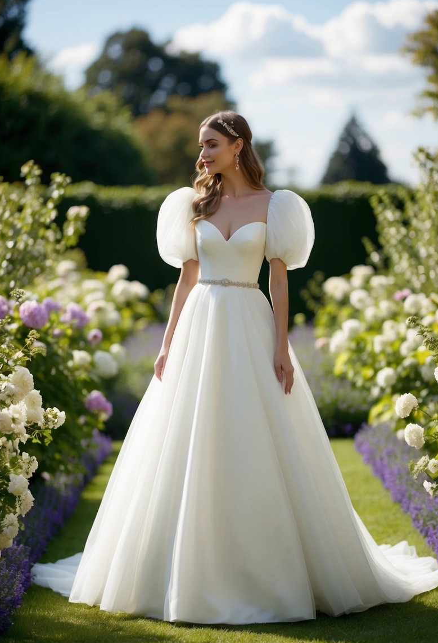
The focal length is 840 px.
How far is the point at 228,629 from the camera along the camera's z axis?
3340 millimetres

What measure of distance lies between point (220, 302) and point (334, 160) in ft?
170

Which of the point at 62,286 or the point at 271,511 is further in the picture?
the point at 62,286

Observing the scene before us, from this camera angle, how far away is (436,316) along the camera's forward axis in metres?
5.86

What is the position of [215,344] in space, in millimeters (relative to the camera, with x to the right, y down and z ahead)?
(-15, 103, 3733)

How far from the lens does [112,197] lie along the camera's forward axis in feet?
44.4

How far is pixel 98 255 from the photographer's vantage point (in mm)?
13543

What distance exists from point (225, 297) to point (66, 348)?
2.23 m

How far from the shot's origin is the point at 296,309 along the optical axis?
43.2 feet

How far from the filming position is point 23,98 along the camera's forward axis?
21.8 meters

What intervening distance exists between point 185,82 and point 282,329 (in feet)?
156

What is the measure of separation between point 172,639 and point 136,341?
23.7 ft

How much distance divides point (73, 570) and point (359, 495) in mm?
2273

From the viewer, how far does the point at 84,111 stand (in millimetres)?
24235

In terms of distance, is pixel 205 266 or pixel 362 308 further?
pixel 362 308

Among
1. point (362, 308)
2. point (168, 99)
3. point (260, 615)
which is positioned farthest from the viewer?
point (168, 99)

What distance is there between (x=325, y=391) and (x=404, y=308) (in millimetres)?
1436

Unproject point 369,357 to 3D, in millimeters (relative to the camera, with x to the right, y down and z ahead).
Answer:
(1340, 321, 7468)

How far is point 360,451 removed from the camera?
697 centimetres

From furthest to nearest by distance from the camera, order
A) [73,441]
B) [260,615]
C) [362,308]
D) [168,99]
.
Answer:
[168,99], [362,308], [73,441], [260,615]

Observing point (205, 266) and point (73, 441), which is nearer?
point (205, 266)

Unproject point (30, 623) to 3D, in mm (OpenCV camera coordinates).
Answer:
(-788, 1263, 3511)

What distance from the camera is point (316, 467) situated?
3.69 m
